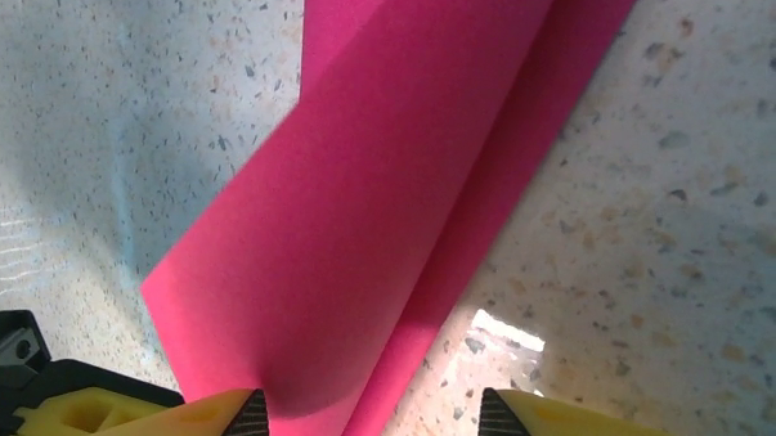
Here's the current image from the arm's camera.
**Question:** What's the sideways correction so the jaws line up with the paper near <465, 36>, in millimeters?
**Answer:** 14 right

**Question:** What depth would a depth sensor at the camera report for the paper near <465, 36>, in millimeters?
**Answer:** 78

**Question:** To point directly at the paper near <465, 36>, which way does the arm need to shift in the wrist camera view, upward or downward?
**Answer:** up

